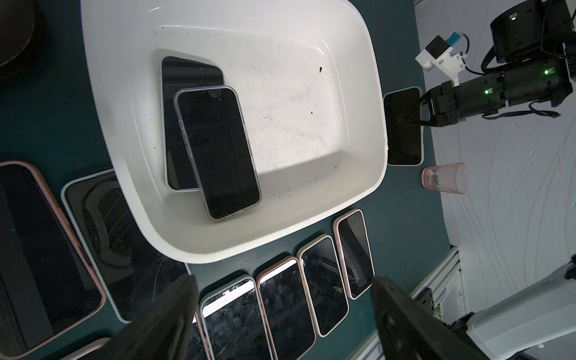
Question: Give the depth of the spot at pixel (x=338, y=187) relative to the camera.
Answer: Depth: 34.3 cm.

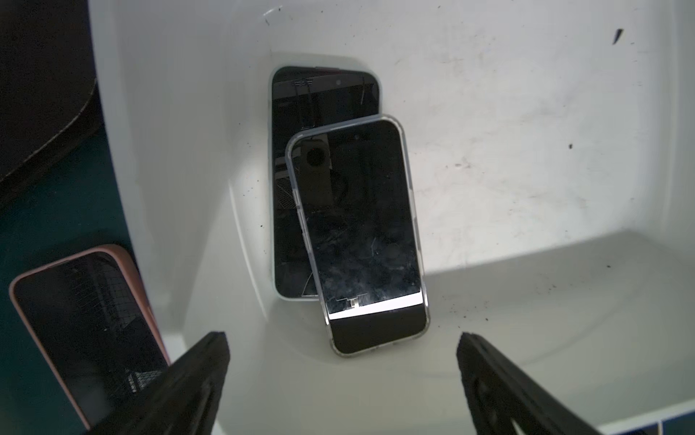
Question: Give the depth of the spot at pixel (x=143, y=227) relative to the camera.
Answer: Depth: 9.6 cm.

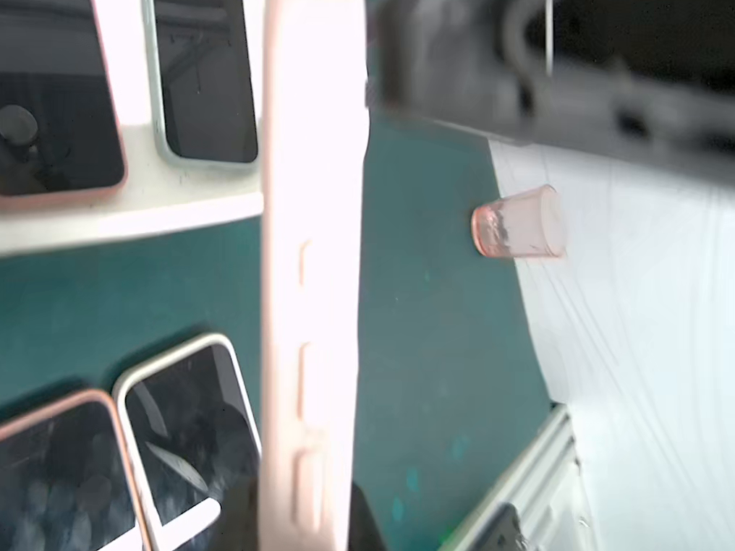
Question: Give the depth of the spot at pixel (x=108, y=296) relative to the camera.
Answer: Depth: 24.3 cm.

